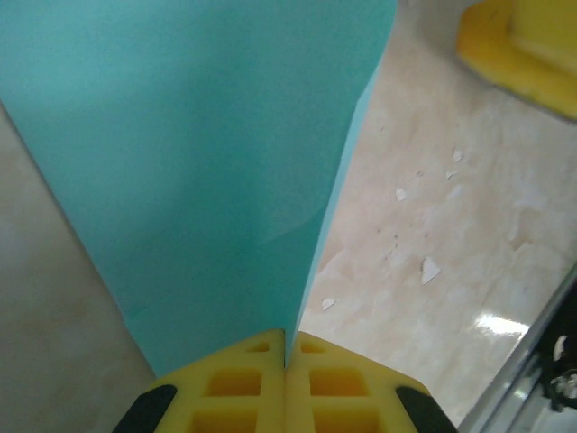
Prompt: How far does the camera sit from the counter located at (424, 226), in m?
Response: About 0.159 metres.

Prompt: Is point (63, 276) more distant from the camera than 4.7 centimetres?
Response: yes

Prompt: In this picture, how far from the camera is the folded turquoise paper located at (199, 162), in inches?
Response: The depth is 3.7 inches.

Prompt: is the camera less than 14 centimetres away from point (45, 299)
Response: yes

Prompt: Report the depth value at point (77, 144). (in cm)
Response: Depth: 7.7 centimetres.

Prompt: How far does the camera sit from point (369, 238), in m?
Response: Somewhere near 0.138 metres.

